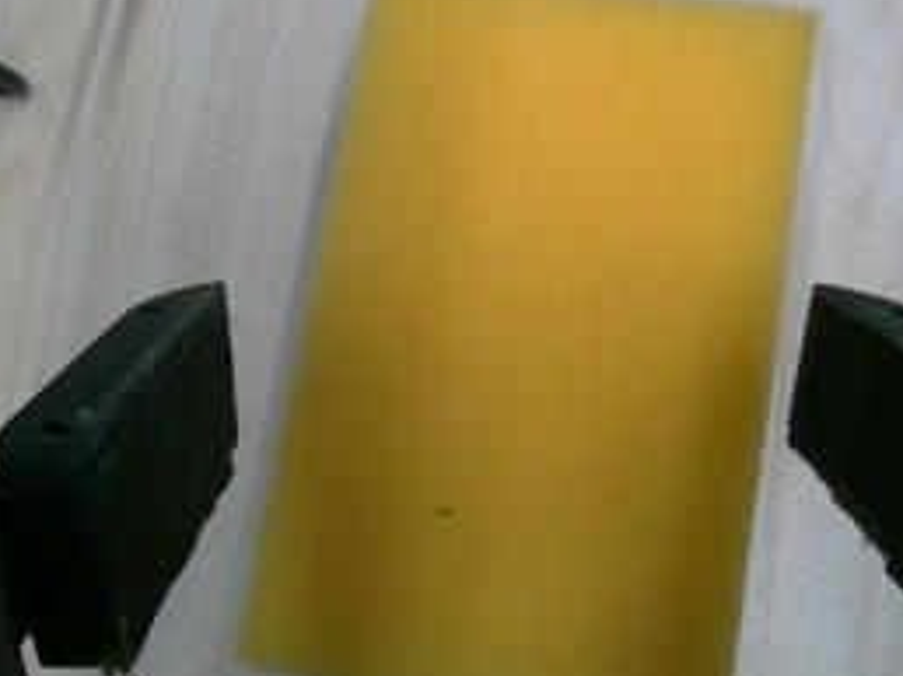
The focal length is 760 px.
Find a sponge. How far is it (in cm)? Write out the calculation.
Location: (554, 334)
Edges: (310, 316), (768, 377)
Size in pixels = sqrt((768 - 310)^2 + (377 - 316)^2) = 462 px
Actual size: about 6.8 cm
Depth = focal length * actual size / size in pixels = 760 * 6.8 / 462 = 11.2 cm
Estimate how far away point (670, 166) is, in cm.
11.3
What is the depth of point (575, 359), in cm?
11.0
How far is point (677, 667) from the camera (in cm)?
10.4
